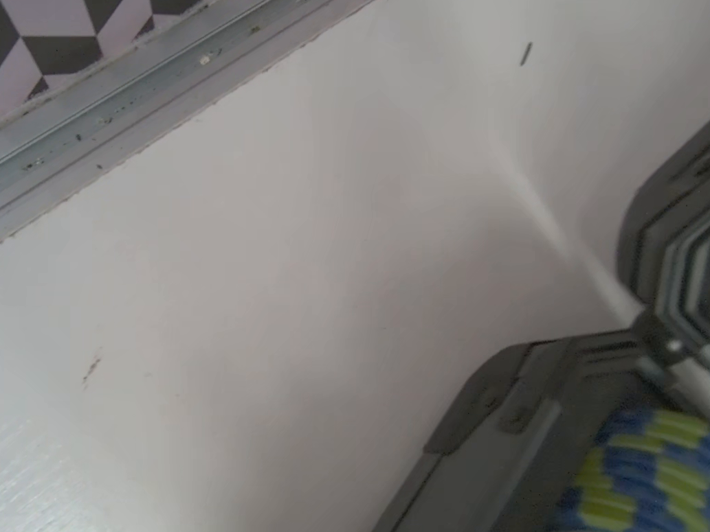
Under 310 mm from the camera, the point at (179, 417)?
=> yes
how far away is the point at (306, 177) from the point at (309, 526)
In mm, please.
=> about 118 mm
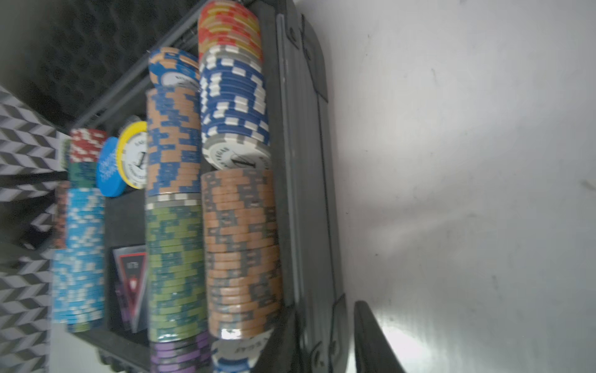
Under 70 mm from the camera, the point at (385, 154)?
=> no
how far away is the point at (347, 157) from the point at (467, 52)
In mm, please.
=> about 74 mm
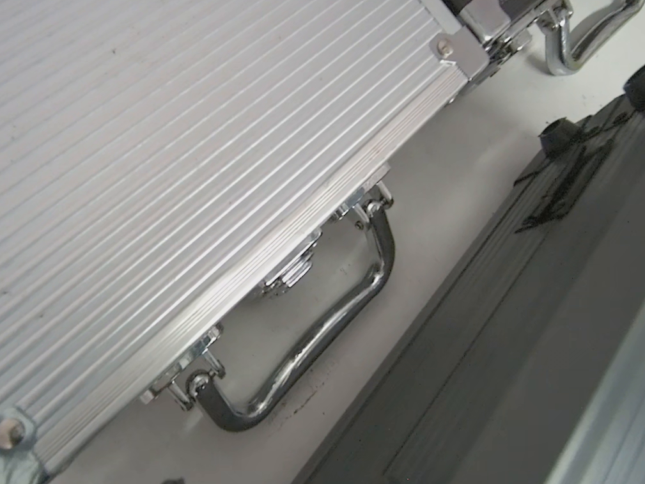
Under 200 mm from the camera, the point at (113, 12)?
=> yes
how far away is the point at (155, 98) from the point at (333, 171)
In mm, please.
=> about 55 mm
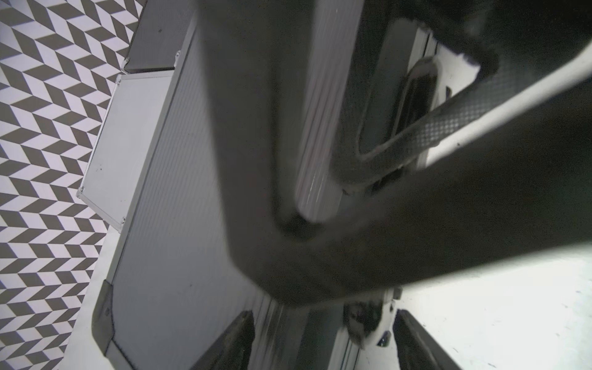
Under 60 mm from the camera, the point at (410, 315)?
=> no
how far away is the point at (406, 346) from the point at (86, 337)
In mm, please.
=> about 610 mm
